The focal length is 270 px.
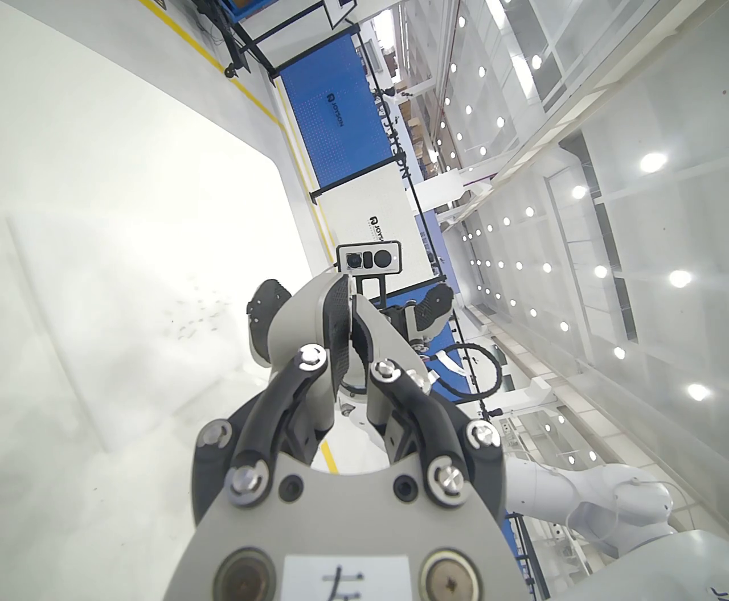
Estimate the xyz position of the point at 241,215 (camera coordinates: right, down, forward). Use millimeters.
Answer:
(-200, -150, 478)

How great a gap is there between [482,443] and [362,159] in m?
3.283

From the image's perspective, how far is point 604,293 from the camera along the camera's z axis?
4.377 metres

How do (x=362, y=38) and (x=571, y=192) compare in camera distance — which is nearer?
(x=362, y=38)

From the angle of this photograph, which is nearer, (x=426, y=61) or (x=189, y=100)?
(x=189, y=100)

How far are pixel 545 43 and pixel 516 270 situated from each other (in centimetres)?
442.9

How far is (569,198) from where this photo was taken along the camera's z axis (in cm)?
448.3

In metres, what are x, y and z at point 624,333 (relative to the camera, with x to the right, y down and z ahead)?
(4.420, 0.538, 4.204)

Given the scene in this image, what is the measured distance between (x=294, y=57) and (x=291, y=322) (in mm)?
3877

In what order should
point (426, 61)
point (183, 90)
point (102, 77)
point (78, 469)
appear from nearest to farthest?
point (78, 469)
point (102, 77)
point (183, 90)
point (426, 61)

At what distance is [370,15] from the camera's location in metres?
2.603

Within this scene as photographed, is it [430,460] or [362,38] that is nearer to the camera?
[430,460]

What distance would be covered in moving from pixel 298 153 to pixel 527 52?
443.3cm

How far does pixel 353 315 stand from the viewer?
4.52 inches

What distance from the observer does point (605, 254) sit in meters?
4.149

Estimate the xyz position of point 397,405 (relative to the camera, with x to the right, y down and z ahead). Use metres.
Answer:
(0.012, 0.031, 0.079)

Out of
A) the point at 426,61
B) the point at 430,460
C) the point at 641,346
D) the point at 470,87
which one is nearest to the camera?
the point at 430,460

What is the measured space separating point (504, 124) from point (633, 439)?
6.392m

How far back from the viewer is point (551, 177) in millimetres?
4711

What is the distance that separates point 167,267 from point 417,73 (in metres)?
8.809

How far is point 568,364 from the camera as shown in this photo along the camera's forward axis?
5.690 meters

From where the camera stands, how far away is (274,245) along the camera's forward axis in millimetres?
575

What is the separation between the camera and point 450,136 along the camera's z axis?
7075mm
